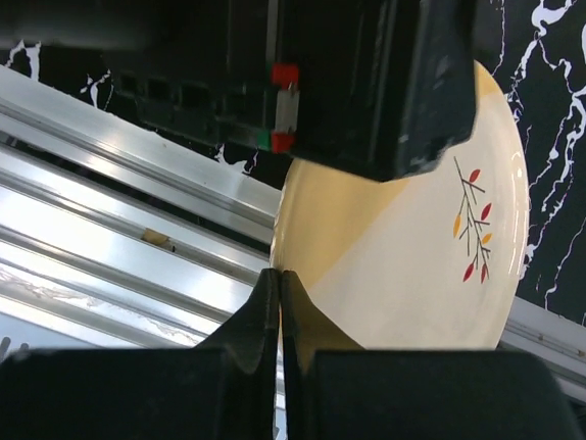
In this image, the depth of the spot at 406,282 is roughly 0.20 meters.
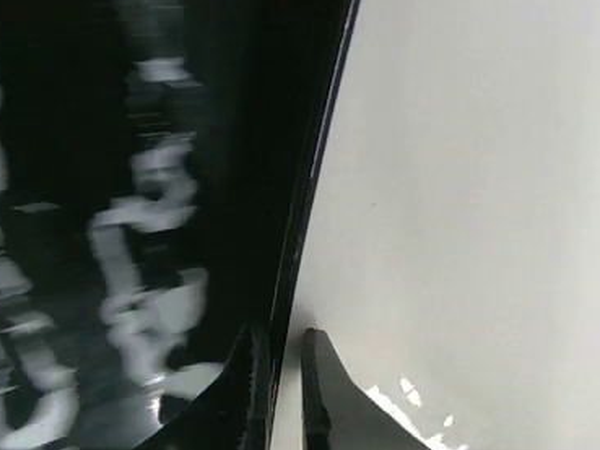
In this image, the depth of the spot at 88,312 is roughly 0.15 meters.
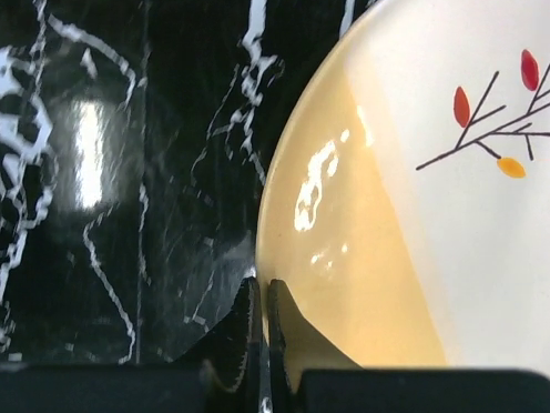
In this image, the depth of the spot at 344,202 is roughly 0.18 meters.
